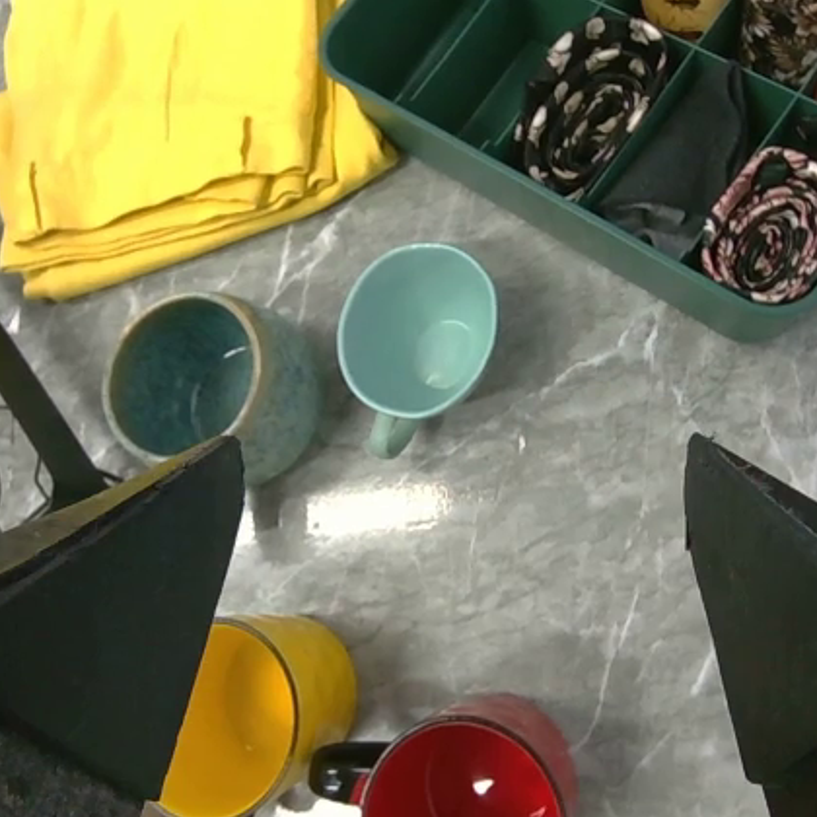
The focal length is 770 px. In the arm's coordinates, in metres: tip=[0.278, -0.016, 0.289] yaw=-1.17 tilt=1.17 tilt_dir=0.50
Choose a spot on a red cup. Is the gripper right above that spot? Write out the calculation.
Red cup: at (481, 765)
Going straight down, the gripper lands at: (589, 537)
Offset right in the image ≈ -0.058 m
Offset up in the image ≈ -0.113 m
Image right, in the arm's axes = (cos(yaw), sin(yaw)) = (cos(-1.17), sin(-1.17)) = (0.390, -0.921)
Image up, in the arm's axes = (-sin(yaw), cos(yaw)) = (0.921, 0.390)
Move = offset right × image right + offset up × image up = -0.058 × (0.390, -0.921) + (-0.113) × (0.921, 0.390) = (-0.127, 0.009) m
Goal = tip + move = (0.278, -0.016) + (-0.127, 0.009) = (0.151, -0.007) m
Distance to move = √((-0.127)² + 0.009²) = 0.127 m
Lined up (within 0.02 m)? 0.127 ≥ 0.02, so no
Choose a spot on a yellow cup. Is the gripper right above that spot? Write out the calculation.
Yellow cup: at (273, 697)
Going straight down, the gripper lands at: (589, 537)
Offset right in the image ≈ -0.174 m
Offset up in the image ≈ -0.086 m
Image right, in the arm's axes = (cos(yaw), sin(yaw)) = (cos(-1.17), sin(-1.17)) = (0.390, -0.921)
Image up, in the arm's axes = (-sin(yaw), cos(yaw)) = (0.921, 0.390)
Move = offset right × image right + offset up × image up = -0.174 × (0.390, -0.921) + (-0.086) × (0.921, 0.390) = (-0.147, 0.127) m
Goal = tip + move = (0.278, -0.016) + (-0.147, 0.127) = (0.131, 0.111) m
Distance to move = √((-0.147)² + 0.127²) = 0.194 m
Lined up (within 0.02 m)? 0.194 ≥ 0.02, so no
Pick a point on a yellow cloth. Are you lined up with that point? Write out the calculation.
Yellow cloth: at (170, 123)
Going straight down, the gripper lands at: (589, 537)
Offset right in the image ≈ -0.264 m
Offset up in the image ≈ 0.265 m
Image right, in the arm's axes = (cos(yaw), sin(yaw)) = (cos(-1.17), sin(-1.17)) = (0.390, -0.921)
Image up, in the arm's axes = (-sin(yaw), cos(yaw)) = (0.921, 0.390)
Move = offset right × image right + offset up × image up = -0.264 × (0.390, -0.921) + 0.265 × (0.921, 0.390) = (0.141, 0.346) m
Goal = tip + move = (0.278, -0.016) + (0.141, 0.346) = (0.419, 0.330) m
Distance to move = √(0.141² + 0.346²) = 0.374 m
Lined up (within 0.02 m)? 0.374 ≥ 0.02, so no
